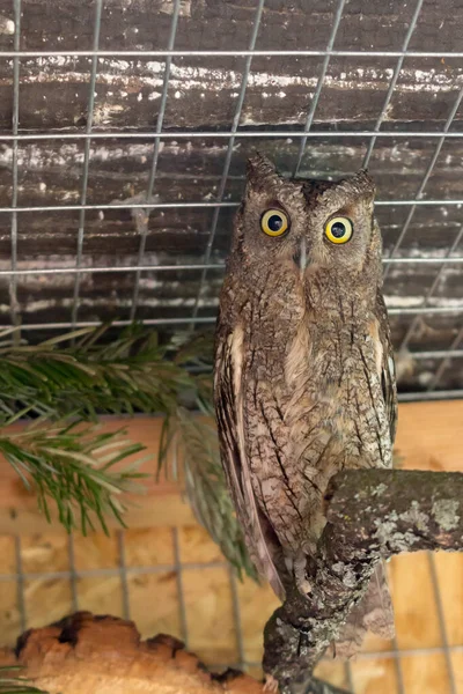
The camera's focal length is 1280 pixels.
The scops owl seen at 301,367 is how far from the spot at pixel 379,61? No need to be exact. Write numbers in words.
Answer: Thirteen centimetres.
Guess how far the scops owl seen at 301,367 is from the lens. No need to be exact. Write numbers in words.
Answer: Fifty-three centimetres.
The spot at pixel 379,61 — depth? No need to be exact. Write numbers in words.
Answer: Fifty-one centimetres.
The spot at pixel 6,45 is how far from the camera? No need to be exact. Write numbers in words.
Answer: Forty-eight centimetres.
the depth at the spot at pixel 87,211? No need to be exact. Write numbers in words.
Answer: Fifty-five centimetres.
